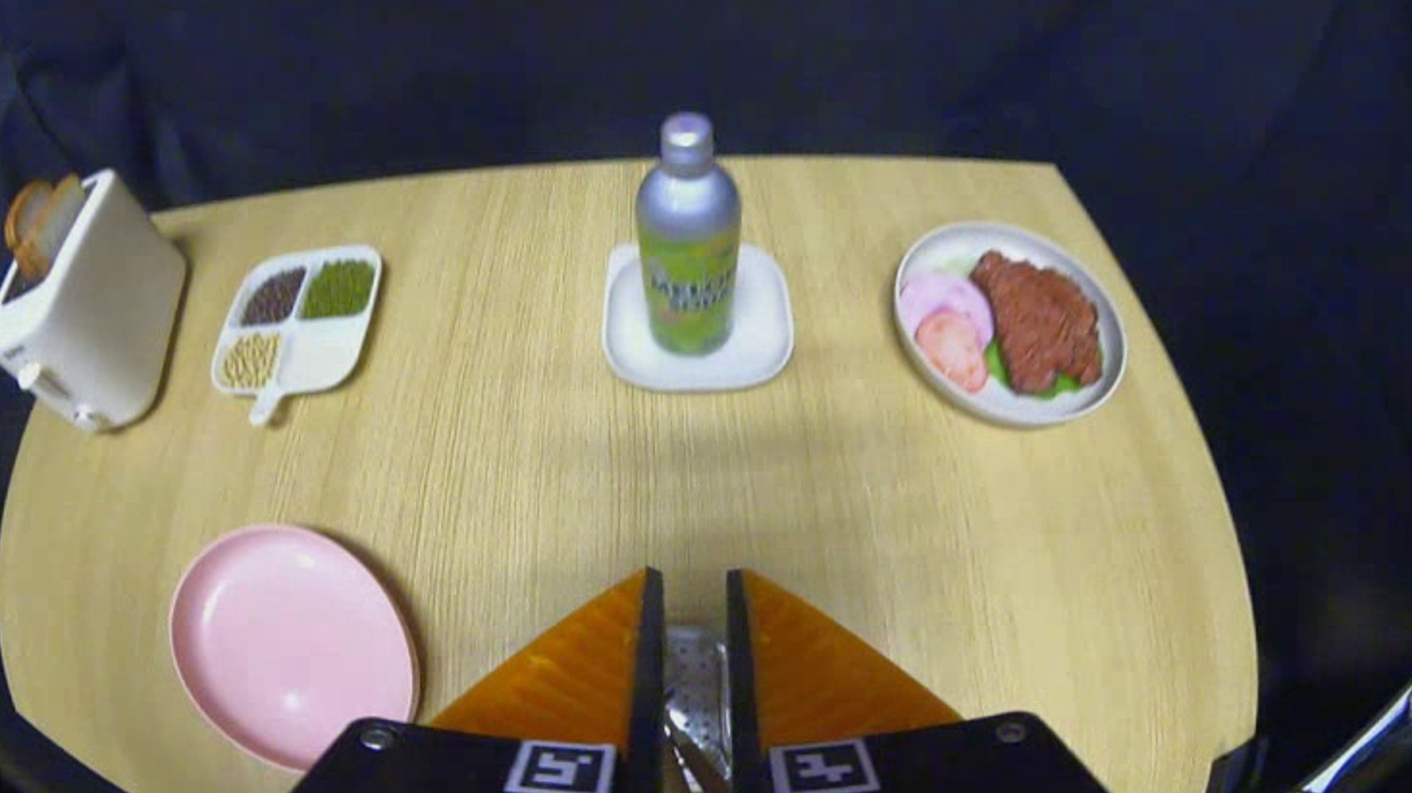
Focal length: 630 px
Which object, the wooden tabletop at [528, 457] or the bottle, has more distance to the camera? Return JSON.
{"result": "wooden tabletop"}

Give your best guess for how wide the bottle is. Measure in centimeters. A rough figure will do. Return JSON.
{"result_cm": 6}

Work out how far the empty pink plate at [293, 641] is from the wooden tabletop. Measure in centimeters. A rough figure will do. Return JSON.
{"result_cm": 23}

